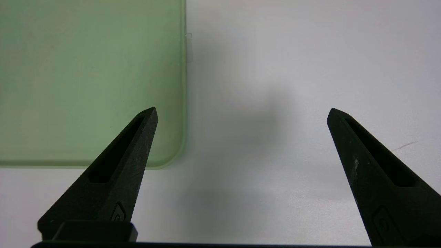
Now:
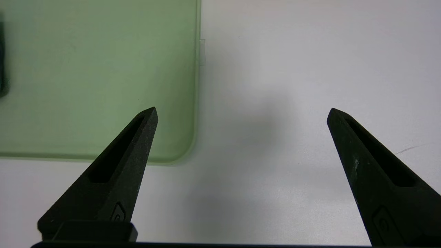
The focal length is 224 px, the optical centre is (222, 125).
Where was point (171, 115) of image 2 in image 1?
[160, 116]
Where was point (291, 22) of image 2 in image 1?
[283, 12]
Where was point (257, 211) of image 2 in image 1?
[252, 213]
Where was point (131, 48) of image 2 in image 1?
[115, 45]
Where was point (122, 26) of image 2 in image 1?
[104, 22]
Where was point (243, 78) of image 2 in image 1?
[233, 74]
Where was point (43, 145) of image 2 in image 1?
[30, 151]
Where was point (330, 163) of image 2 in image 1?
[327, 161]
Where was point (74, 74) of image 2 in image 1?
[56, 76]
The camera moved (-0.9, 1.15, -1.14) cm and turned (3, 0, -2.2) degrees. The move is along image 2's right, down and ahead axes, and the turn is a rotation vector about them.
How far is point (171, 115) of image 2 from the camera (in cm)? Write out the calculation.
In image 1: (160, 116)
Lens distortion: small
Corrected for the turn = (160, 116) rotated by (-3, 0, 2.2) degrees = (160, 125)
Parallax in x = 160 - 171 = -11 px
Pixels from centre = 160 - 222 = -62 px
Depth = (focal length · move right - pixels from centre · move ahead) / parallax = (224 · (-0.9) - (-62) · (-1.14)) / (-11) = (-201.6 - 70.68) / (-11) = -272.28 / (-11) = 24.8 cm
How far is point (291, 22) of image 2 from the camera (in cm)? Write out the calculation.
In image 1: (283, 12)
Lens distortion: small
Corrected for the turn = (283, 12) rotated by (-3, 0, 2.2) degrees = (285, 29)
Parallax in y = 29 - 22 = 7 px, too small to triangulate
Depth ≈ 23.5 cm
